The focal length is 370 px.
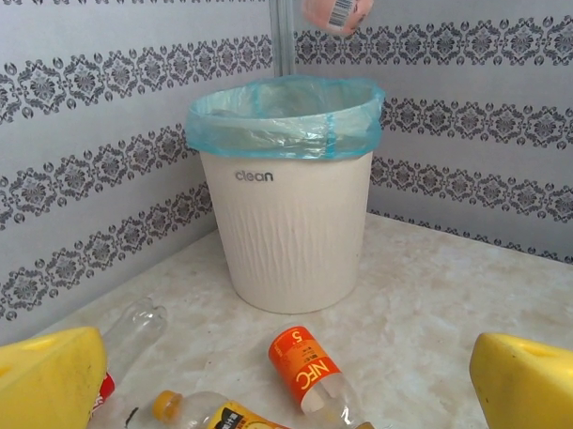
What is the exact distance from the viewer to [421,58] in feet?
2.28

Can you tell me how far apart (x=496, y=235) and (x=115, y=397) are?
72.3 centimetres

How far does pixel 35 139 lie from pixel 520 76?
2.494 ft

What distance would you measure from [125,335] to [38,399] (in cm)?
45.7

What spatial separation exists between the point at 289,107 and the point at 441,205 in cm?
39.6

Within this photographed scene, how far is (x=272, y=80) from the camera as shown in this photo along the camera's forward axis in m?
0.62

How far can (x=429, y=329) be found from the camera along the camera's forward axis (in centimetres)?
50.9

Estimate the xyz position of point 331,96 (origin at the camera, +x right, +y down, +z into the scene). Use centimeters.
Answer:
(7.2, -19.1, 59.8)

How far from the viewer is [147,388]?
455mm

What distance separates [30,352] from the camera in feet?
0.25

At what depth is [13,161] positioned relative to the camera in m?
0.49

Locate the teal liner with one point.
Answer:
(282, 117)

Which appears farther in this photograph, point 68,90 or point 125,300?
point 125,300

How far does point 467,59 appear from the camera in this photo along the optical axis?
64.9cm

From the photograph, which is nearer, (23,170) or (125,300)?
(23,170)

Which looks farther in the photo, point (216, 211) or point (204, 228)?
point (204, 228)

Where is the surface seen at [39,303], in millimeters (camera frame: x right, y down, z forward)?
(-377, 137, 558)

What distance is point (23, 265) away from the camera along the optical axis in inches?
20.85
